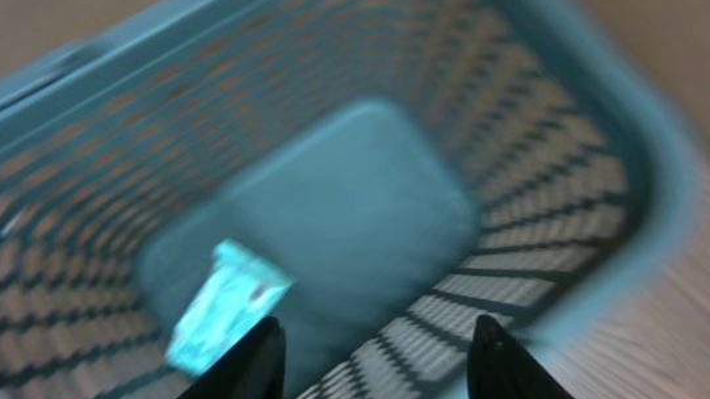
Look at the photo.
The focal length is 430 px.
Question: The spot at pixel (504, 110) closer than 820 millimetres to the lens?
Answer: yes

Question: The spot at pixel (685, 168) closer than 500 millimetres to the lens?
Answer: yes

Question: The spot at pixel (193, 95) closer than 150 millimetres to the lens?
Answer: no

